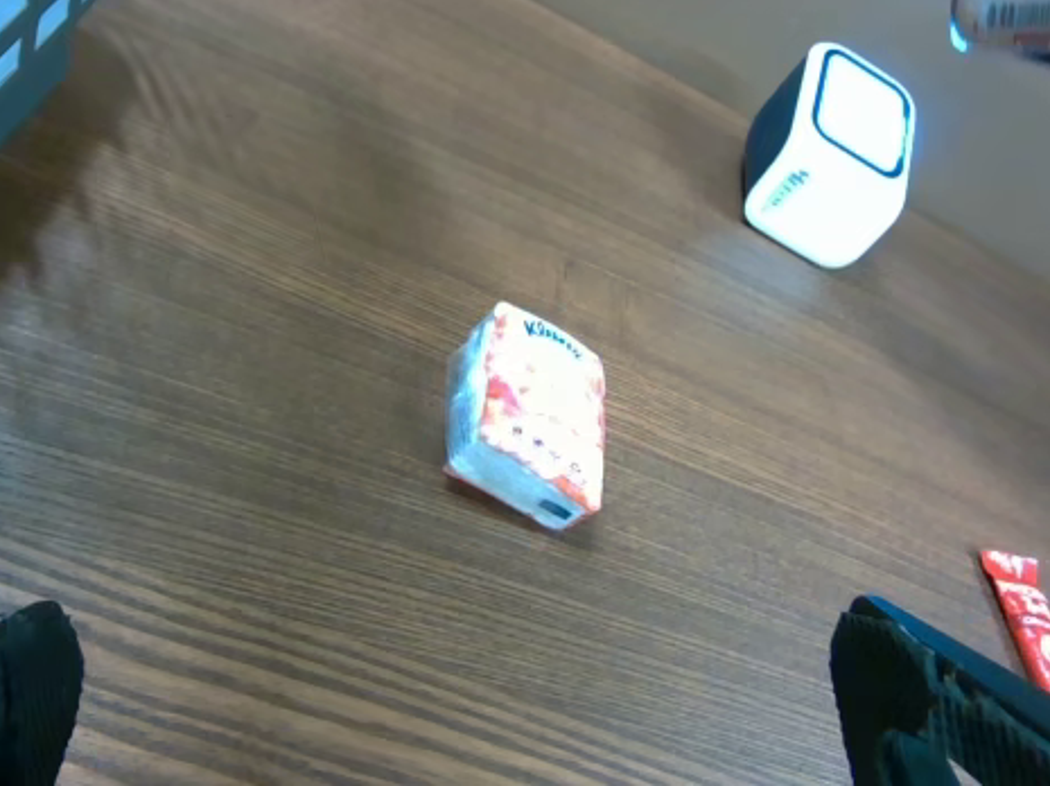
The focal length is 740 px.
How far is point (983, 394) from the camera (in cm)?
48.1
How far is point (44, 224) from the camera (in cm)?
25.5
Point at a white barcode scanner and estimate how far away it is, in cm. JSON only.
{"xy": [832, 132], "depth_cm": 45.2}
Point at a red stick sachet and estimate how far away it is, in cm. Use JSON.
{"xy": [1012, 570], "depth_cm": 36.7}
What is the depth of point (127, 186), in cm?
28.1
